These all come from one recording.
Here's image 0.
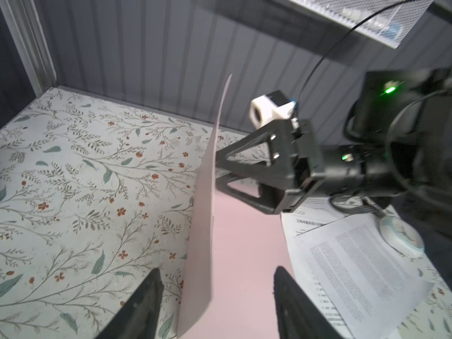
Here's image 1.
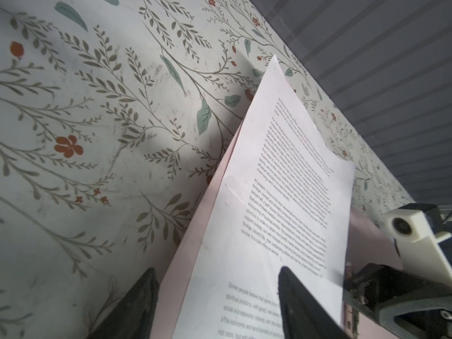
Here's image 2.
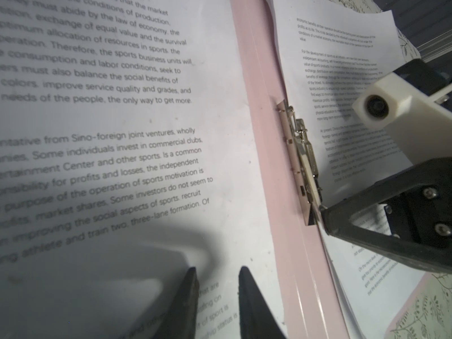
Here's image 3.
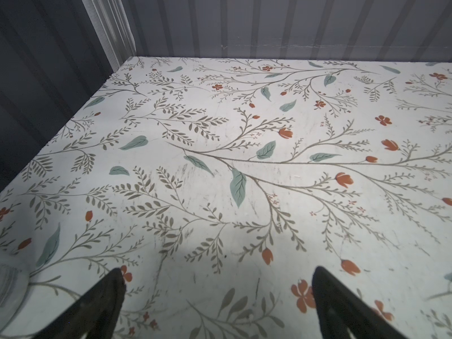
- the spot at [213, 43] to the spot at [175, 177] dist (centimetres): 30
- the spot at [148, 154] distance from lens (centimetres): 21
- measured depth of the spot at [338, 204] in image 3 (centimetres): 17
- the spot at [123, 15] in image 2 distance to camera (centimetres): 10
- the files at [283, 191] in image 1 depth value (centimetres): 21
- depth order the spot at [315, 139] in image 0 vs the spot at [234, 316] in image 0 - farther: spot at [234, 316] in image 0
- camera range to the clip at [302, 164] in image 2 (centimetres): 15
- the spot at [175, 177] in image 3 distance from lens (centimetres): 19
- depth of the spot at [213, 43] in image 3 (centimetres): 37
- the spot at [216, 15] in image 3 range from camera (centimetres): 34
